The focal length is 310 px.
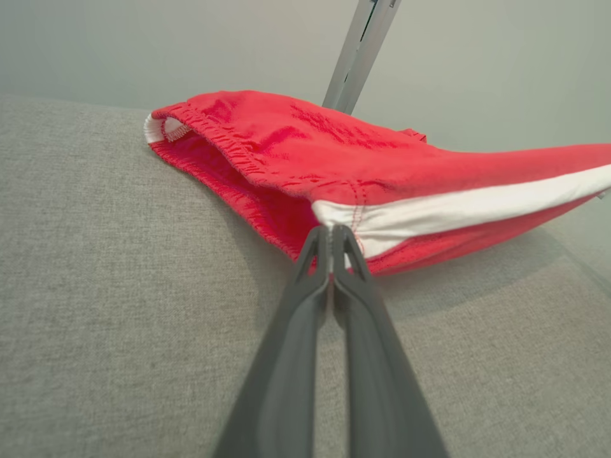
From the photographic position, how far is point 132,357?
0.130m

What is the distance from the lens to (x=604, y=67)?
0.724 metres

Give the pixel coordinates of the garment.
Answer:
(358,171)

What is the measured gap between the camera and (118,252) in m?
0.160

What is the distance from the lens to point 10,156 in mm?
184

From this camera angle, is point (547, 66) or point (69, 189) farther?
point (547, 66)

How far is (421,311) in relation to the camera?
19.2 centimetres

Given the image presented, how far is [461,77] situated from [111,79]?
0.695m

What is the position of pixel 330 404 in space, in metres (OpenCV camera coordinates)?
(0.011, 0.078, 0.140)

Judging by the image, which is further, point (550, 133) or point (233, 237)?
point (550, 133)

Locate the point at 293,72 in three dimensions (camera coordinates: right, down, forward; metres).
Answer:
(-0.021, -0.291, 0.569)

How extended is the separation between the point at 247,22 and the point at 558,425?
597mm

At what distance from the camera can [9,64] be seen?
0.445m

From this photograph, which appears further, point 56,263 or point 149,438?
point 56,263

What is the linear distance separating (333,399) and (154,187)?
6.32 inches

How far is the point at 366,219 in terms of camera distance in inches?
5.09

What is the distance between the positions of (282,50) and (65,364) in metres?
0.555

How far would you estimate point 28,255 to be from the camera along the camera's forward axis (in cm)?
14.6
